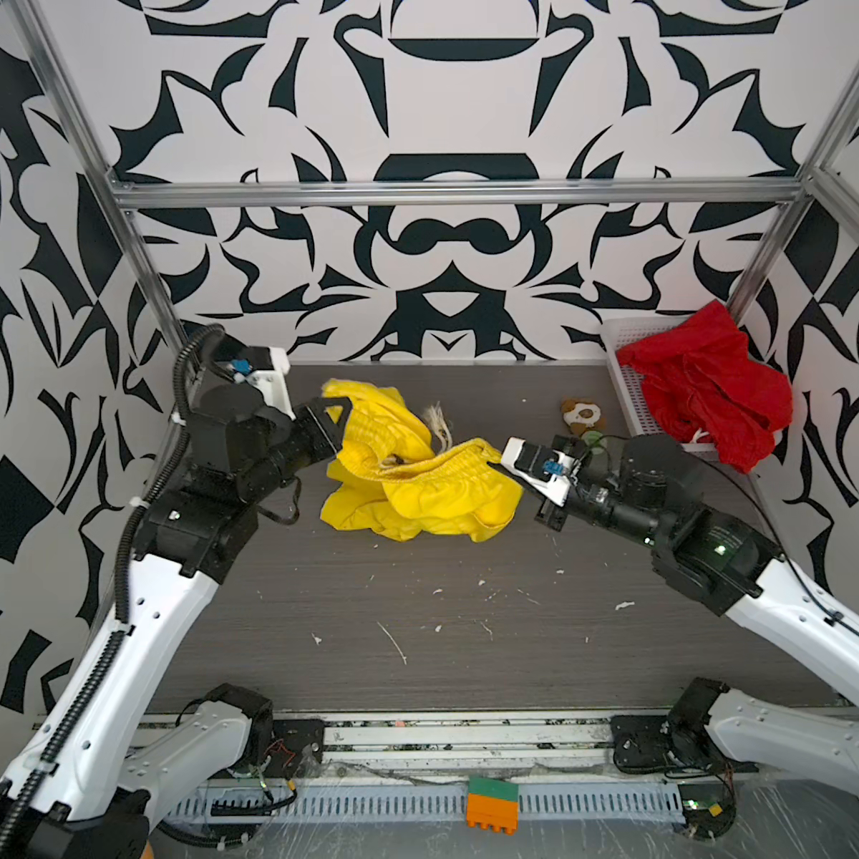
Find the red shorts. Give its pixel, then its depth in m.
(700, 376), 1.072 m
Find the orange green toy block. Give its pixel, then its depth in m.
(493, 803), 0.701 m
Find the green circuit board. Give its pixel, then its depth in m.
(707, 806), 0.721 m
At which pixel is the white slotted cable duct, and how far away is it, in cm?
(430, 799), 71.9 cm
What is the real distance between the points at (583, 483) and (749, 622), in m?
0.189
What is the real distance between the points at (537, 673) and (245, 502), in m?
0.558
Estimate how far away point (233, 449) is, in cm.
48.8
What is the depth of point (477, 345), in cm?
125.6
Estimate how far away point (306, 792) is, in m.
0.720
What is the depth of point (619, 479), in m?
0.552
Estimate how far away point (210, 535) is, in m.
0.463
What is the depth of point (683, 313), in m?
1.193
